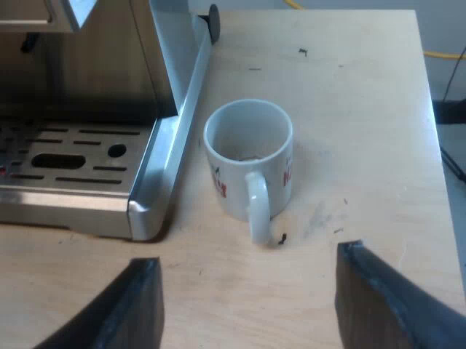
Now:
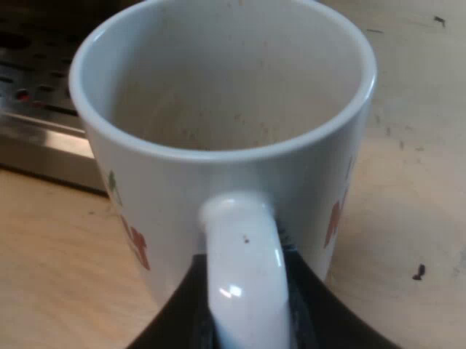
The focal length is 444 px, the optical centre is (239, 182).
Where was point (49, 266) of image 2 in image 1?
[42, 273]
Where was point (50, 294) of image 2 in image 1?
[46, 291]
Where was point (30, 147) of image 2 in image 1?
[15, 197]
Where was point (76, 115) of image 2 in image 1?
[42, 170]
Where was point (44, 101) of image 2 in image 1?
[18, 164]
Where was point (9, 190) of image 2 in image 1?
[5, 228]
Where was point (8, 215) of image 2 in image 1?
[8, 245]
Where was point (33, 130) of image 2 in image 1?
[15, 185]
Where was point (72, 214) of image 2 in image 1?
[52, 236]
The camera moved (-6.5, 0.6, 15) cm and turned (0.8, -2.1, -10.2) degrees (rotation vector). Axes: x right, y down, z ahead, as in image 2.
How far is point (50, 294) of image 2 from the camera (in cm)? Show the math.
Same point in image 1: (46, 291)
Lens distortion: small
With the camera's turn undone = (46, 291) rotated by (-0.8, 2.1, 10.2) degrees = (48, 262)
Disparity in y = 262 − 294 = -32 px
Pixels from centre = 262 − 182 = 80 px
Depth = (focal length × move down − pixels from centre × move ahead) / disparity = (444 × 0.6 − 80 × 15) / (-32) = (266.4 − 1200) / (-32) = -933.6 / (-32) = 29.2 cm
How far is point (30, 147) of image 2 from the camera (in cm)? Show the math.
Same point in image 1: (15, 197)
Lens distortion: small
With the camera's turn undone = (15, 197) rotated by (-0.8, 2.1, 10.2) degrees = (35, 165)
Disparity in y = 165 − 147 = 18 px
Pixels from centre = 165 − 182 = -17 px
Depth = (focal length × move down − pixels from centre × move ahead) / disparity = (444 × 0.6 − (-17) × 15) / 18 = (266.4 − (-255)) / 18 = 521.4 / 18 = 29.0 cm
